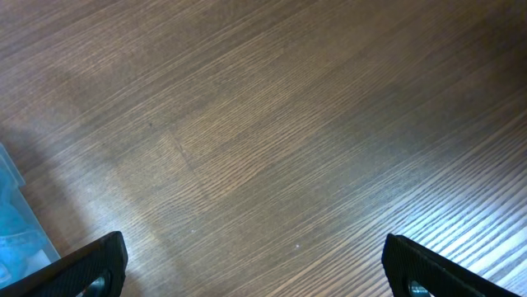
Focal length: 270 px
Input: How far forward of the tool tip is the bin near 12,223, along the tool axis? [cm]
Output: 13.7 cm
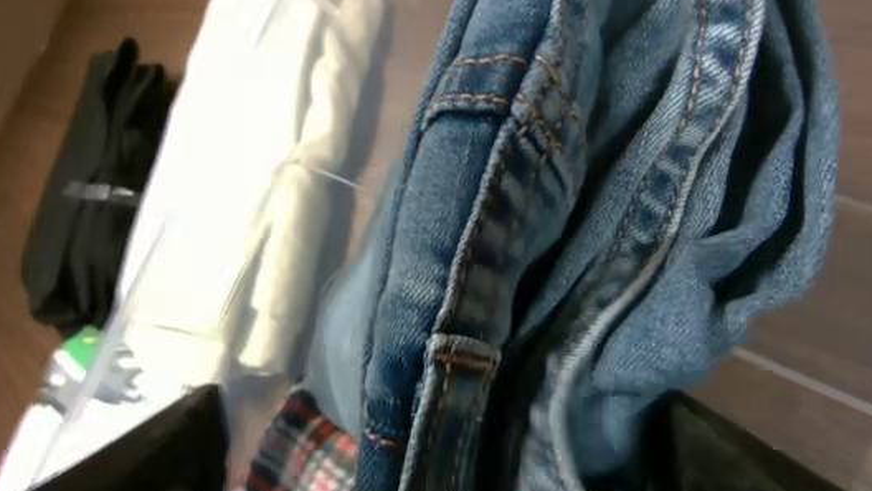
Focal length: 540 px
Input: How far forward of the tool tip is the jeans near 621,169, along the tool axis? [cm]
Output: 1.2 cm
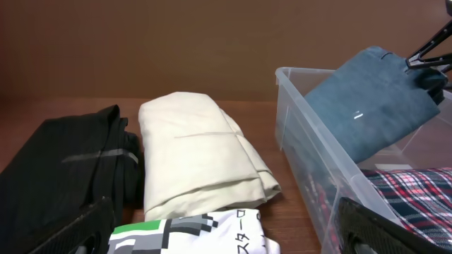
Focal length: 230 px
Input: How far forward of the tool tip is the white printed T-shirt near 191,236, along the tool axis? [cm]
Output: 8.8 cm
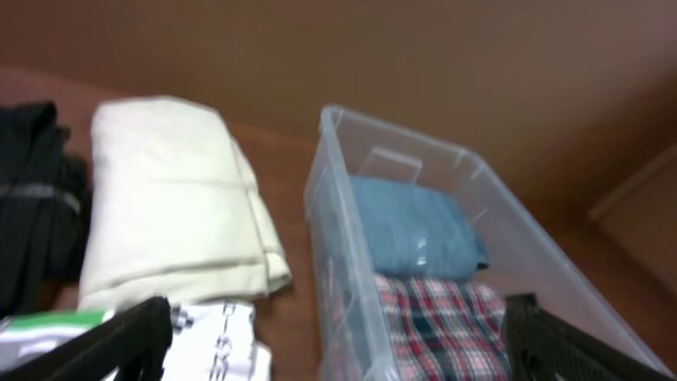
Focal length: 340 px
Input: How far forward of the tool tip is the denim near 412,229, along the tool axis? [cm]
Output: 29.7 cm
